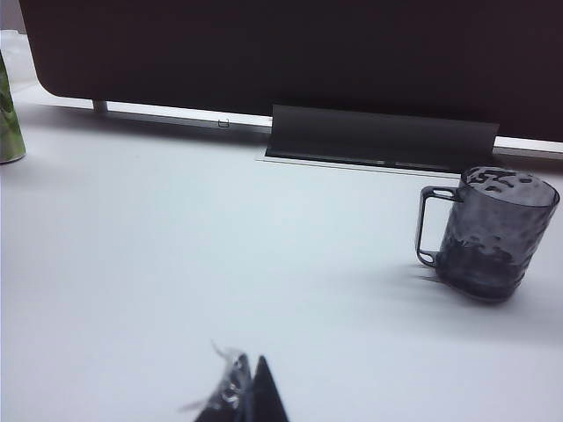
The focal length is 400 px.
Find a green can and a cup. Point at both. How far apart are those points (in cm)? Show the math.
Green can: at (8, 114), depth ~ 49.5 cm
Cup: at (489, 232), depth ~ 32.8 cm
Gap in the image plane ~ 52.9 cm
Depth gap = 49.5 - 32.8 = 16.7 cm
Distance = sqrt(gap in the image plane**2 + depth gap**2) = sqrt(52.9**2 + 16.7**2) = 55.5 cm
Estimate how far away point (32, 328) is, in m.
0.295
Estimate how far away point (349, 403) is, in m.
0.261
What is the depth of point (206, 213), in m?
0.453
